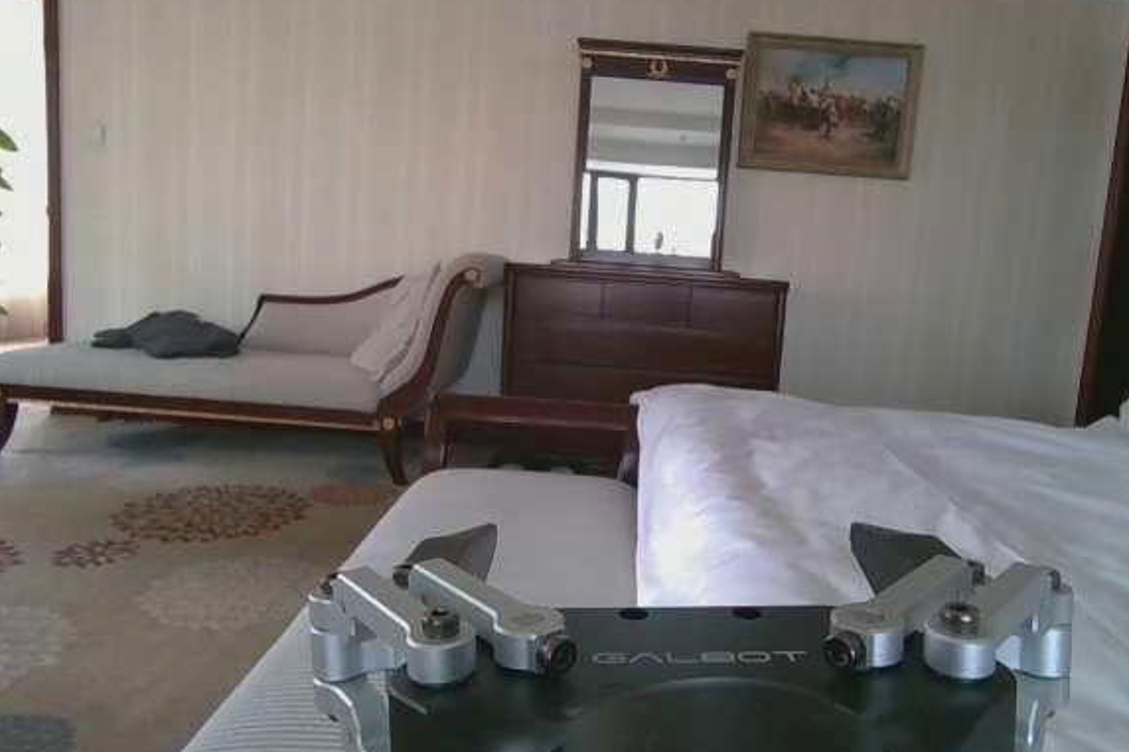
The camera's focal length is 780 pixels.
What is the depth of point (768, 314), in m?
3.146
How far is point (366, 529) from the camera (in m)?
2.406
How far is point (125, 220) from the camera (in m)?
3.482
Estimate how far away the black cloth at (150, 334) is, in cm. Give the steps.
Real size ≈ 56.5 cm
Edge pixels: (95, 336), (231, 332)
Size in the image = √((231 − 95)² + (336 − 332)²) = 136 px
Depth = focal length × real size ÷ size in the image = 780 × 56.5 ÷ 136 = 324.0 cm
